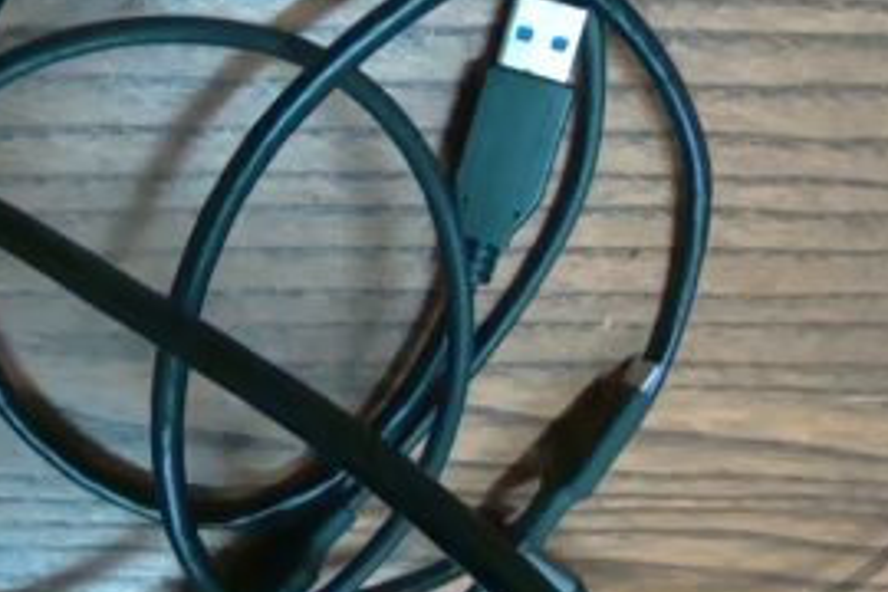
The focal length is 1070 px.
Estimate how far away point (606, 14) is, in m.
0.178
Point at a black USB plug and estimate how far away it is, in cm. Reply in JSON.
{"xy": [524, 103], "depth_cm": 17.6}
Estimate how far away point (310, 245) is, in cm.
18.3
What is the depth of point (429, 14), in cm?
17.6
